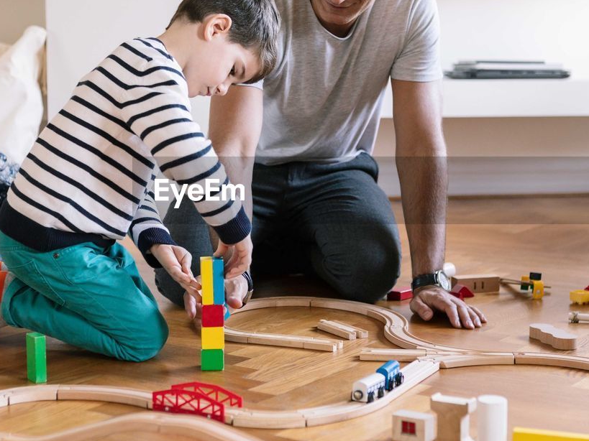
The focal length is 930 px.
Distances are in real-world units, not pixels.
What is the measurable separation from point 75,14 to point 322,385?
6.43 feet

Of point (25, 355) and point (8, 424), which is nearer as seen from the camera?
point (8, 424)

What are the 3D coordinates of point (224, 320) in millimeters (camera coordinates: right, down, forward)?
(-113, 161, 1497)

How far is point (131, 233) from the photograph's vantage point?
5.24 ft

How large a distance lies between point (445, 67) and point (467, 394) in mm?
2183

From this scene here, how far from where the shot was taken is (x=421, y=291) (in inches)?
69.9

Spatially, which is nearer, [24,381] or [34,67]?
[24,381]

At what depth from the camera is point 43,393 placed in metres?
1.28

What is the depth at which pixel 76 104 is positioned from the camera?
1.42m

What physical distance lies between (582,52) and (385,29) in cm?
185

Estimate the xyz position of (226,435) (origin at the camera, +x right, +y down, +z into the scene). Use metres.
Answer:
(-0.08, 0.25, 1.08)

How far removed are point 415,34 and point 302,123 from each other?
29 centimetres

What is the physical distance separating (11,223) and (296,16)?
727mm

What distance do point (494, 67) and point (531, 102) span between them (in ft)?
0.56

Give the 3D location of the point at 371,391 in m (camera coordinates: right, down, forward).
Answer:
(0.10, 0.23, 1.25)

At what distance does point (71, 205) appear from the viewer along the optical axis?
55.7 inches

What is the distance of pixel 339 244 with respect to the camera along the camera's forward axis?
74.3 inches

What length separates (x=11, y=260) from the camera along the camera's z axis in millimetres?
1459

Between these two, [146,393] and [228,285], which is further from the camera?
[228,285]

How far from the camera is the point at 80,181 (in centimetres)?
141

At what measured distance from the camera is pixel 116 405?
1.26 meters

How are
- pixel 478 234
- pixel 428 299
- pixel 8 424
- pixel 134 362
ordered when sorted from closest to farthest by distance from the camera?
pixel 8 424 → pixel 134 362 → pixel 428 299 → pixel 478 234

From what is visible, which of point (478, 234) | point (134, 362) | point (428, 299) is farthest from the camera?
point (478, 234)
